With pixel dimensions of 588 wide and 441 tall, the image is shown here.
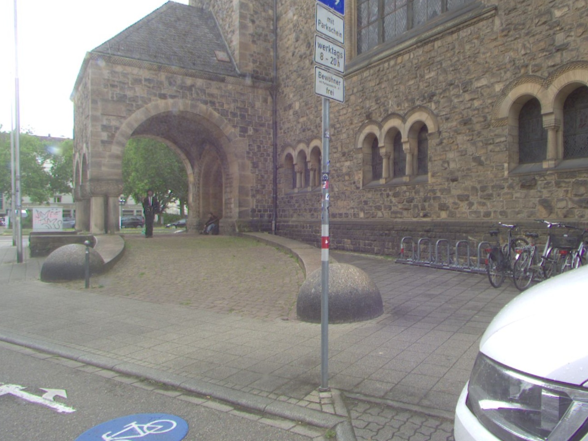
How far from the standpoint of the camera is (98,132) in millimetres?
16178

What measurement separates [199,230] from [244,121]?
6.68 metres

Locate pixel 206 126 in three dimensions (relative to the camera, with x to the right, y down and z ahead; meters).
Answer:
(-3.59, -3.77, 18.95)

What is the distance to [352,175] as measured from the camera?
579 inches

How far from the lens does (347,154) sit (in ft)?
49.2

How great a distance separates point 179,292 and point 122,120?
9.97 meters

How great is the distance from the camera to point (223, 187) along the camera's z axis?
22.9 m

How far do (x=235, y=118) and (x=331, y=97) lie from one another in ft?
50.7

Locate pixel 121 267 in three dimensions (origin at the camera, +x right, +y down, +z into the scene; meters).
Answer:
(-4.25, 1.12, 11.48)

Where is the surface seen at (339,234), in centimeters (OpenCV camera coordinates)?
(156, 44, 1521)

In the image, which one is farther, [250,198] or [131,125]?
[250,198]

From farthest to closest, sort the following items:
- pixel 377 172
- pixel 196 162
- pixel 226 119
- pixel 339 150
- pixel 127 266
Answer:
pixel 196 162 → pixel 226 119 → pixel 339 150 → pixel 377 172 → pixel 127 266

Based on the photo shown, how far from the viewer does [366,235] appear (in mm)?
13919

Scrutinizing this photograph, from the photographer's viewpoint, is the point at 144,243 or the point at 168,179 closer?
the point at 144,243

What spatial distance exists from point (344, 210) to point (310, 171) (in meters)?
3.12

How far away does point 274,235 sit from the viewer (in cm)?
1738

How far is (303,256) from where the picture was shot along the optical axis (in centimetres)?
1123

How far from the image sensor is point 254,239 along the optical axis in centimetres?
1734

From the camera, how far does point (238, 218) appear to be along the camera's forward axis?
61.8 feet

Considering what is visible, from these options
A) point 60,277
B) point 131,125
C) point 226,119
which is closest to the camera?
point 60,277

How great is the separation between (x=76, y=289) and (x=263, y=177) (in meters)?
10.9

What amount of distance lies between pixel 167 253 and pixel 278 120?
27.3 feet

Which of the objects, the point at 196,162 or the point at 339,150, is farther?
the point at 196,162
